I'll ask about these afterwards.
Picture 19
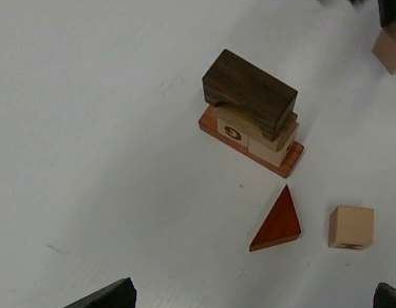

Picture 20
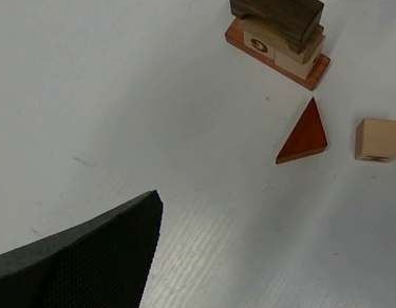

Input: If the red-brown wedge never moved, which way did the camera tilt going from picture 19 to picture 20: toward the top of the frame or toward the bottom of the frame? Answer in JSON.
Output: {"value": "toward the bottom of the frame"}
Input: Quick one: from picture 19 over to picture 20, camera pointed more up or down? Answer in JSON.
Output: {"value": "down"}
